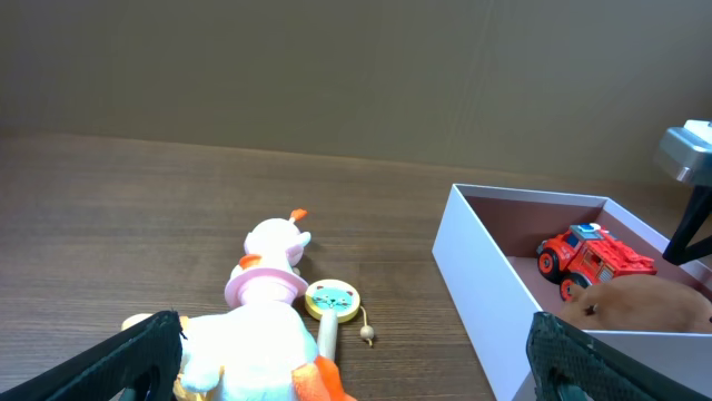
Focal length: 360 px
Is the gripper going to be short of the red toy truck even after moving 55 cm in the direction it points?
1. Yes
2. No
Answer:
2
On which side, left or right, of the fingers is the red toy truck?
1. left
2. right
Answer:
2
